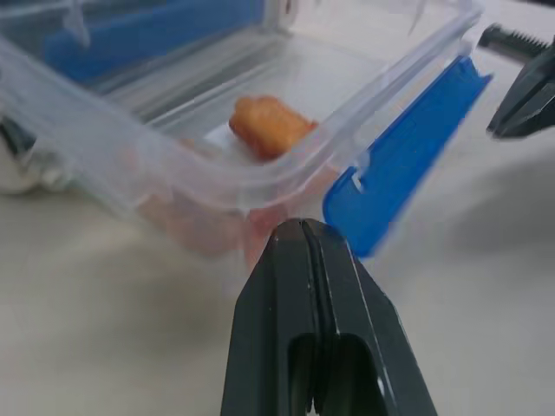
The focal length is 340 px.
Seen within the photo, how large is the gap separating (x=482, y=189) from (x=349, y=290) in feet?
0.65

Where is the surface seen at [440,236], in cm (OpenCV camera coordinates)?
(9.2, 1.5, 19.1)

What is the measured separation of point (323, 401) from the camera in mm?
63

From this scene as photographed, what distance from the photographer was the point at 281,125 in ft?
0.64

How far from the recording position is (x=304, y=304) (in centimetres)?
6.0

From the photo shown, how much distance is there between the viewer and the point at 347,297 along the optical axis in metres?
0.06

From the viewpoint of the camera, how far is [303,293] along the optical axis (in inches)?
2.43

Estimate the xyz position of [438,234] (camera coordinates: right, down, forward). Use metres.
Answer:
(0.091, 0.014, 0.192)

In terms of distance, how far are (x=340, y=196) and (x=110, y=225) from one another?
0.456 feet

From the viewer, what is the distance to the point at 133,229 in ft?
0.60

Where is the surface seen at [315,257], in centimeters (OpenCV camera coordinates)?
(0.8, 1.0, 7.1)

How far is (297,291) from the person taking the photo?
6.2 cm

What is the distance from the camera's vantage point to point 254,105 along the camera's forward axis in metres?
0.20

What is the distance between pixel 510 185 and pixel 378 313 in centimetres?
21.5

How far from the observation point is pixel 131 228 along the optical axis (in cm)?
18.4
